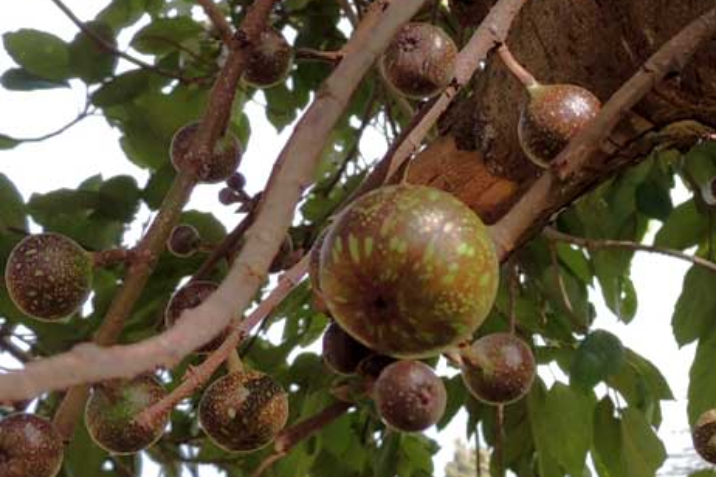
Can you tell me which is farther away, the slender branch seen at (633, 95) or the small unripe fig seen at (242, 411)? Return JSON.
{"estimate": "small unripe fig"}
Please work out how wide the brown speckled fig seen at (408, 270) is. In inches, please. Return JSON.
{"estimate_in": 1.8}
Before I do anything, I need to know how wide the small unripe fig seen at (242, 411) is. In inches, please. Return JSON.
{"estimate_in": 1.0}
